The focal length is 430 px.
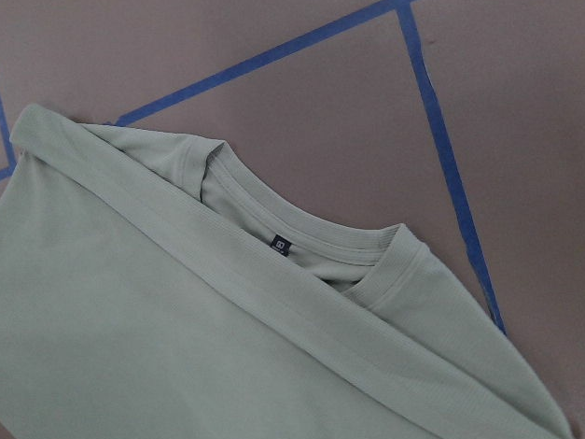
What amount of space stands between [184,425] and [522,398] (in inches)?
9.98

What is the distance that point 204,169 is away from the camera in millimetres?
356

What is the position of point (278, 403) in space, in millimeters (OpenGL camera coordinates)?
(-11, -138, -325)

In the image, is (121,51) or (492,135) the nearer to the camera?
(492,135)

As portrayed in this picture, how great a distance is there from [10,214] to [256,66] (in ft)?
0.93

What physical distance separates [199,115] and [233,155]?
46mm

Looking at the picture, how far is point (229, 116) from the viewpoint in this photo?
350mm

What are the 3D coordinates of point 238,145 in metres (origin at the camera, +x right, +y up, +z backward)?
(-0.044, 0.060, -0.348)

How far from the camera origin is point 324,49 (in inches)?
12.84

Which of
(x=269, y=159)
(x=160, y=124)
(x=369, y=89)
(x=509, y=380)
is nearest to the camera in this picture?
(x=509, y=380)

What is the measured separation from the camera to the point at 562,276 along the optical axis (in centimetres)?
28.2

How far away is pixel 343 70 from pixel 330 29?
0.109ft

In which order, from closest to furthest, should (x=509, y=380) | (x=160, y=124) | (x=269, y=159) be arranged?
(x=509, y=380) → (x=269, y=159) → (x=160, y=124)

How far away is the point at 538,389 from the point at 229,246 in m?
0.23

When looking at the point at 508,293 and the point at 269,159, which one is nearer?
the point at 508,293

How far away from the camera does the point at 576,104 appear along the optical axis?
277mm

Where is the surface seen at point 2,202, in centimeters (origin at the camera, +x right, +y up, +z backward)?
(-28.3, 1.7, -41.9)

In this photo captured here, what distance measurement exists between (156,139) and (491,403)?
1.049 feet

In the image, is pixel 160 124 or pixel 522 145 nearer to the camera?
pixel 522 145

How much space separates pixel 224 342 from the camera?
1.127 feet

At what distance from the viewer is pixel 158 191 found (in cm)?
36.0

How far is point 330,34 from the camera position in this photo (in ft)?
1.06

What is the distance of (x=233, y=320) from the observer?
342 mm
